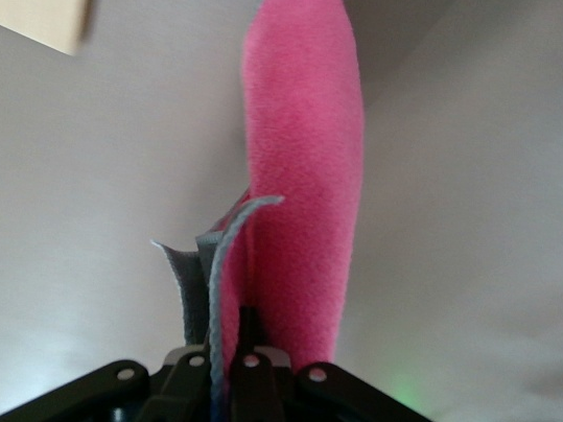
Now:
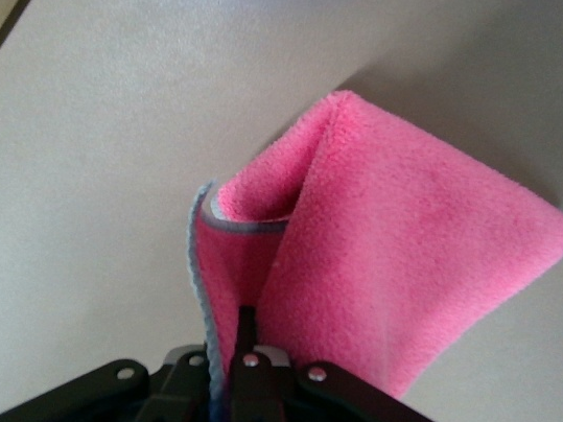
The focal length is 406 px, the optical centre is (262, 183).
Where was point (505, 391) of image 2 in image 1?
[546, 125]
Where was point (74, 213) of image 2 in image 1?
[183, 97]
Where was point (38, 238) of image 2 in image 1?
[164, 126]
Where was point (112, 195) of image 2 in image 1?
[204, 72]
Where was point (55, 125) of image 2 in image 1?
[150, 33]
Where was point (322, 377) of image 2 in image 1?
on the gripper
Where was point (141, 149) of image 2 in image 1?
[214, 28]
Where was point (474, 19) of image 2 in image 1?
out of view
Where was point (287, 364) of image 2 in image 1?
on the gripper
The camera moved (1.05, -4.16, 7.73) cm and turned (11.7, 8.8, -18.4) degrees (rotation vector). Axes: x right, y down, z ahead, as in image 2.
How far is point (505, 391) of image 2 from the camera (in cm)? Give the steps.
Match in image 1: (546, 125)
Lens distortion: small
Corrected for the turn = (546, 125) rotated by (-11.7, -8.8, 18.4) degrees = (456, 285)
Disparity in y = 285 - 391 = -106 px
Pixels from centre = 285 - 183 = 102 px
Depth = (focal length * move down - pixels from centre * move ahead) / disparity = (406 * (-4.16) - 102 * 7.73) / (-106) = (-1688.96 - 788.46) / (-106) = -2477.42 / (-106) = 23.4 cm
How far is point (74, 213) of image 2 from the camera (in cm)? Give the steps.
Match in image 1: (183, 97)
Lens distortion: small
Corrected for the turn = (183, 97) rotated by (-11.7, -8.8, 18.4) degrees = (139, 148)
Disparity in x = 139 - 74 = 65 px
Pixels from centre = 139 - 262 = -123 px
Depth = (focal length * move right - pixels from centre * move ahead) / disparity = (406 * 1.05 - (-123) * 7.73) / 65 = (426.3 - (-950.79)) / 65 = 1377.09 / 65 = 21.2 cm
